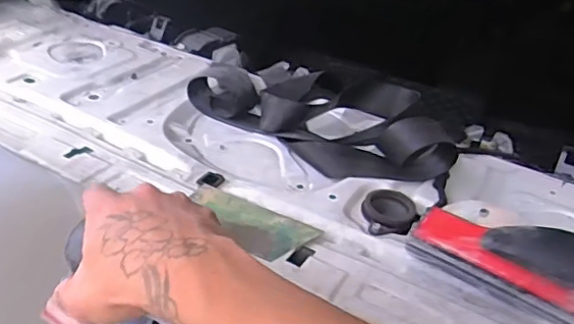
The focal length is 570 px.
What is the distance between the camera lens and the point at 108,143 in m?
0.694

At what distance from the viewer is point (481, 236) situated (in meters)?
0.540

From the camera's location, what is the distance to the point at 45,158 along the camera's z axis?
63.8 centimetres

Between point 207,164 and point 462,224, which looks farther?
point 207,164

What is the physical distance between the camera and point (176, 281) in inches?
11.64

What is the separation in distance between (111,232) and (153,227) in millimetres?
27

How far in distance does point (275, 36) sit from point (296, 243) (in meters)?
1.593

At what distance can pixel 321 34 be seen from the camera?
204.6 cm

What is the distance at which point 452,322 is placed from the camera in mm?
496

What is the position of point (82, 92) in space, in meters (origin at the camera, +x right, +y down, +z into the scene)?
(-0.279, -0.095, 0.782)

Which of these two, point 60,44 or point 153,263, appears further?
point 60,44

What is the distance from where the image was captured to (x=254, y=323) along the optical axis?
265mm

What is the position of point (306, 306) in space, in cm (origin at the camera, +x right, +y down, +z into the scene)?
(0.9, 6.7, 26.6)

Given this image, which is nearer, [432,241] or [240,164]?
[432,241]

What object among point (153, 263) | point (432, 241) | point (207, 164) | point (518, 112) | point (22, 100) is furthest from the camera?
point (518, 112)

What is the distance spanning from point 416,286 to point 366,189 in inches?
5.74

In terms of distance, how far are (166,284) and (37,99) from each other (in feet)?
1.822

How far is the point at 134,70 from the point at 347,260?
47.6cm

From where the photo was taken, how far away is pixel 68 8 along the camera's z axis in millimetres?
1080

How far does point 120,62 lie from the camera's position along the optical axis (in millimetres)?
867

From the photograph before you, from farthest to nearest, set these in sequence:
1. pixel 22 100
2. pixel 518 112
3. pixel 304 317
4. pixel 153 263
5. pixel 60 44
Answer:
pixel 518 112 > pixel 60 44 > pixel 22 100 > pixel 153 263 > pixel 304 317

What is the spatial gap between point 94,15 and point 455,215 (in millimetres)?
796

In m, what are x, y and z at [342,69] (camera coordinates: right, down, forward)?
(0.181, -0.300, 1.864)
